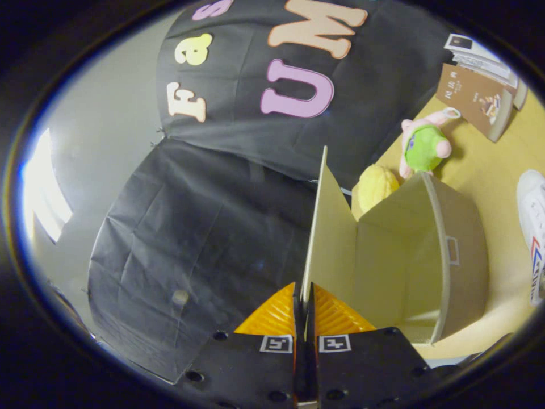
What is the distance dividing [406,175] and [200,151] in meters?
1.070

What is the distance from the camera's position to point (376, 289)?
25.5cm

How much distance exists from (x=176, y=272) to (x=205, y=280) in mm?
145

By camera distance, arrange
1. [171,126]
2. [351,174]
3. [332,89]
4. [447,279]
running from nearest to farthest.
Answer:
[447,279] → [332,89] → [351,174] → [171,126]

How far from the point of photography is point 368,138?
70.1cm

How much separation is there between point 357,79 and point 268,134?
527 millimetres

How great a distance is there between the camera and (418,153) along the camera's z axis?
0.307 m

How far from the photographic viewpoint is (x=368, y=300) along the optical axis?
24.2cm

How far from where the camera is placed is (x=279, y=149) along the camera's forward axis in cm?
94.1

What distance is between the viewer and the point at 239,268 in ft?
2.428

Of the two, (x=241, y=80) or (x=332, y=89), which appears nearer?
(x=332, y=89)

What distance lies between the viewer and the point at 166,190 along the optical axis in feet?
2.926

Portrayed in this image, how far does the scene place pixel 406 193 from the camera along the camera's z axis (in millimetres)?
238

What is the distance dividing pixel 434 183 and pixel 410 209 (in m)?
0.101

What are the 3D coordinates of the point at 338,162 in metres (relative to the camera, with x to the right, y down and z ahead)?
(0.326, -0.246, 0.875)

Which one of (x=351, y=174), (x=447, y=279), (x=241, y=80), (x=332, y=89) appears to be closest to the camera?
(x=447, y=279)

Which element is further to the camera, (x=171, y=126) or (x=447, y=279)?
(x=171, y=126)

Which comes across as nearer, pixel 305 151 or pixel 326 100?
pixel 326 100

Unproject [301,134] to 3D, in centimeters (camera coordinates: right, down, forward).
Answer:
(12.6, -38.3, 82.1)

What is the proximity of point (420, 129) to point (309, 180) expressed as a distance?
2.495ft

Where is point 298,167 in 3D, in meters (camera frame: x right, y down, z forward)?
(0.136, -0.233, 0.991)

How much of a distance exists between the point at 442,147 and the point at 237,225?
81.9 centimetres

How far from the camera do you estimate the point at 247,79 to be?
2.154 feet
